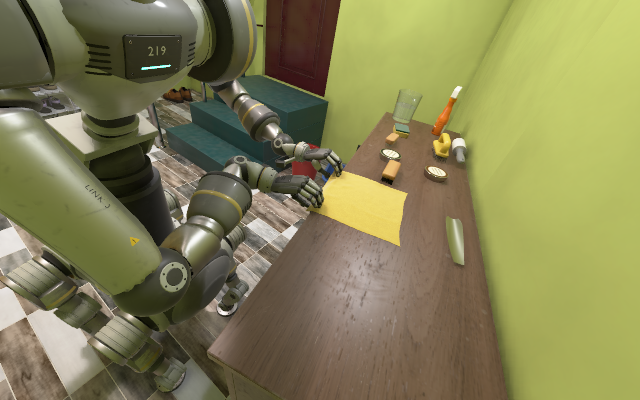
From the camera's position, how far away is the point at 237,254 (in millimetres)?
1409

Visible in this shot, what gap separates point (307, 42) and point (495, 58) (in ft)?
5.074

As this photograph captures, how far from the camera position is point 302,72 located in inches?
91.79

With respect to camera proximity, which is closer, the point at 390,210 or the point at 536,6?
the point at 390,210

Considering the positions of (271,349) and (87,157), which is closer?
(271,349)

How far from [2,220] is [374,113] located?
249.3cm

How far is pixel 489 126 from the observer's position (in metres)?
0.906

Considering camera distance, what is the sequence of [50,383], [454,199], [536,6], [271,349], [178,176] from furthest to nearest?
1. [178,176]
2. [536,6]
3. [50,383]
4. [454,199]
5. [271,349]

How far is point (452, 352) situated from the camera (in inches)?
15.28

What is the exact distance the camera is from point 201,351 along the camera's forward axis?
1.007 m

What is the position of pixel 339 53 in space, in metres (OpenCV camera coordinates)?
(0.164, -1.229, 2.009)

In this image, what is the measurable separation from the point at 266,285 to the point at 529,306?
43.4 centimetres

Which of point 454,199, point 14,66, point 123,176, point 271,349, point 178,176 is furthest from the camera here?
point 178,176

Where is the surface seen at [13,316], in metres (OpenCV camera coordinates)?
(-1.268, 0.482, 0.991)

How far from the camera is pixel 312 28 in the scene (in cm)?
208.1

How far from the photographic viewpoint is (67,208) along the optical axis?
254 millimetres

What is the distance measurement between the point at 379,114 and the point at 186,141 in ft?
5.309

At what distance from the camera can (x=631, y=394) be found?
226mm

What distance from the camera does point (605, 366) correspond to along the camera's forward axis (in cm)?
25.5

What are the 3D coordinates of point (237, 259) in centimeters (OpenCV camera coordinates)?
(-47.6, 34.3, 138.2)

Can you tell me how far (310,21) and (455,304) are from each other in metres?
2.391

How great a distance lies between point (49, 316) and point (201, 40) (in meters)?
1.354
